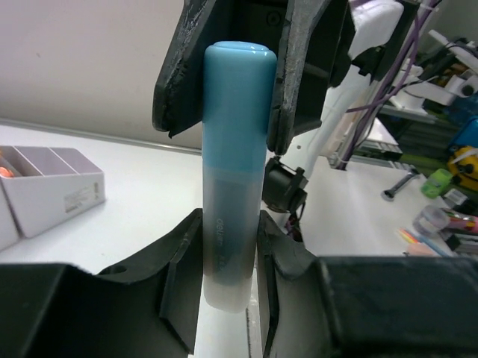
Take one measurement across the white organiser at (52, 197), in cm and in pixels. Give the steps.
Physical size ≈ 14.9 cm
Edges: (6, 195), (91, 162)
Size in pixels = √((91 − 6)² + (195 − 162)²) = 91 px
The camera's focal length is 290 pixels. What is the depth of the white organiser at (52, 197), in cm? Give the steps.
Depth = focal length × physical size / size in pixels = 290 × 14.9 / 91 = 47.5 cm
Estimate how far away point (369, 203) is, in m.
0.750
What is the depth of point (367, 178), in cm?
84.1
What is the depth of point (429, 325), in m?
0.030
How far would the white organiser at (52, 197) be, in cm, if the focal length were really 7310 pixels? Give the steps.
Depth = focal length × physical size / size in pixels = 7310 × 14.9 / 91 = 1196.9 cm
